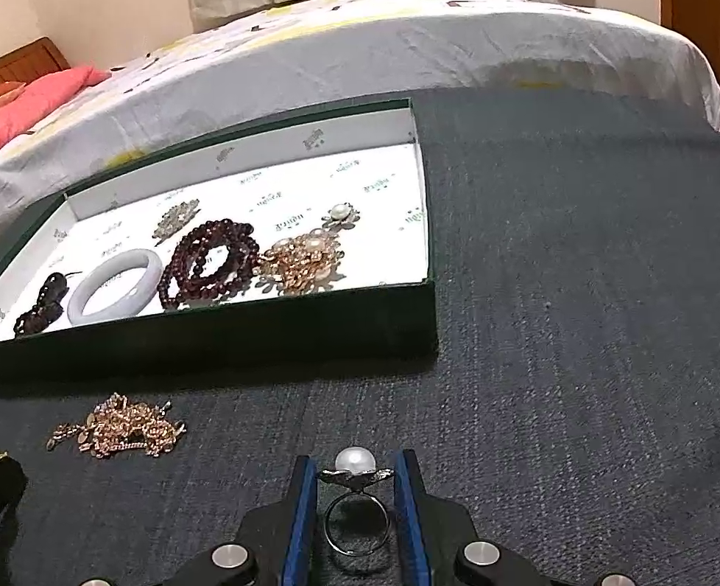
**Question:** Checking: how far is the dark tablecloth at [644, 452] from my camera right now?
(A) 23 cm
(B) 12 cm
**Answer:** B

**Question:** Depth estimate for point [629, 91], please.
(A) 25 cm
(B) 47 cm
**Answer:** B

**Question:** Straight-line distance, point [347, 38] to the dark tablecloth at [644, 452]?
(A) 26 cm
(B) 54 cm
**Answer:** B

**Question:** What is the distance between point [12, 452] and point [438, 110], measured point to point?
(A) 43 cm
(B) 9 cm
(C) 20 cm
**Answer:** A

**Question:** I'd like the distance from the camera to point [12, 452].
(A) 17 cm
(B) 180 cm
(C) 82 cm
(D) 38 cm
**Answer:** A

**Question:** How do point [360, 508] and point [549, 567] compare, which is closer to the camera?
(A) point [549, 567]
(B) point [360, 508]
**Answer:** A

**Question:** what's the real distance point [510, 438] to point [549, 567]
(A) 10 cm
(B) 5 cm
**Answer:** B

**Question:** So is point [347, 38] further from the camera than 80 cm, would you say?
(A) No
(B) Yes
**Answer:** A

